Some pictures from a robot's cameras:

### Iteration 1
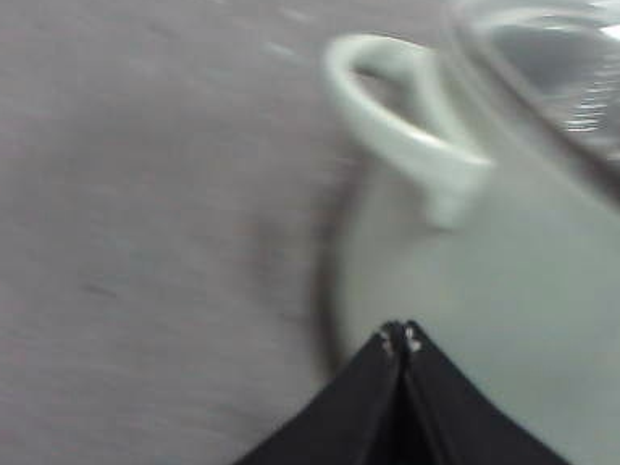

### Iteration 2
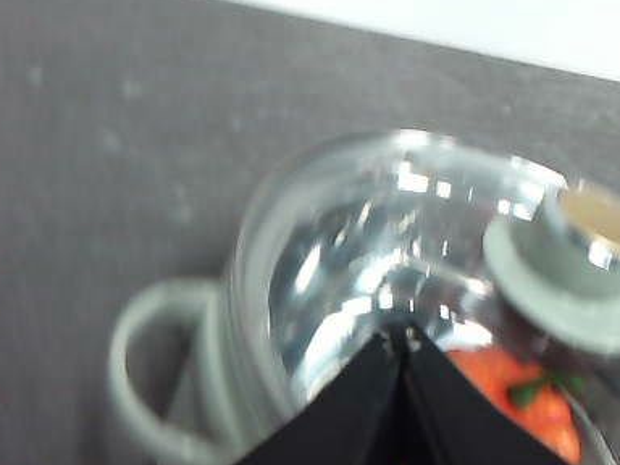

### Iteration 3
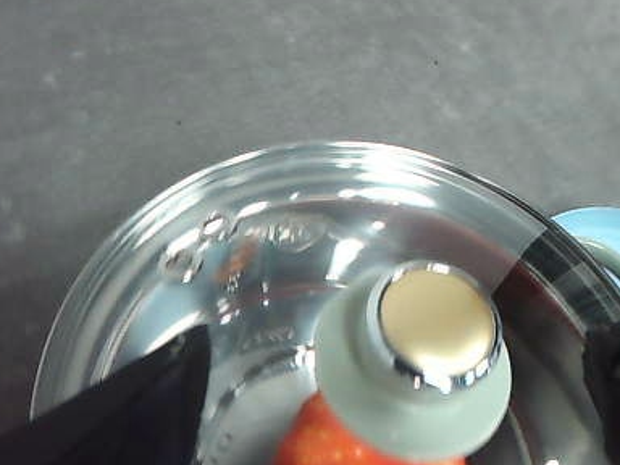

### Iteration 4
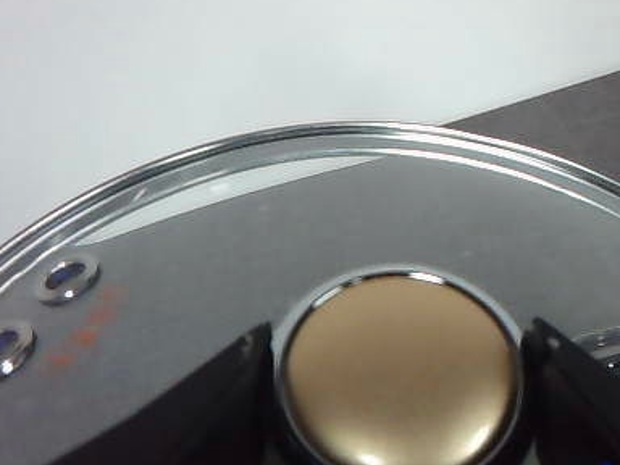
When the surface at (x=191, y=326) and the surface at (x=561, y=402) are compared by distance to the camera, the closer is the surface at (x=561, y=402).
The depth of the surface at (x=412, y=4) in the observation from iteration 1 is 26.2 inches.
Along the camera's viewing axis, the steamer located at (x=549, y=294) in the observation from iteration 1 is 7.2 inches out.
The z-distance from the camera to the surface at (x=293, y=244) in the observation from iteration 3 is 13.6 inches.
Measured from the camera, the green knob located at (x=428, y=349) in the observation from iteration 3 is 8.9 inches away.
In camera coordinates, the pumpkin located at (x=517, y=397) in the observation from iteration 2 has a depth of 12.1 inches.
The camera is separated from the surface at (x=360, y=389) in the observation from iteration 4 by 4.4 inches.
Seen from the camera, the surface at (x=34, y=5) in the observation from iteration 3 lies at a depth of 22.2 inches.
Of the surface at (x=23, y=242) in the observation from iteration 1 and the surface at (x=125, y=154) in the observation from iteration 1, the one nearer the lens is the surface at (x=23, y=242) in the observation from iteration 1.
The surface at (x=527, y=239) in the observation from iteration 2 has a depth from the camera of 10.4 inches.
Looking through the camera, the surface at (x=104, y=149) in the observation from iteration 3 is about 19.4 inches away.
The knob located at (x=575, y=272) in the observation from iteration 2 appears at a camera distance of 9.7 inches.
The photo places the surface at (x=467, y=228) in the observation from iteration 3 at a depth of 13.8 inches.
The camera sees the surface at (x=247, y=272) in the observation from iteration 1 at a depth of 12.6 inches.
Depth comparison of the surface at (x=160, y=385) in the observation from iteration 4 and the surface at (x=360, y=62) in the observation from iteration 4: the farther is the surface at (x=360, y=62) in the observation from iteration 4.
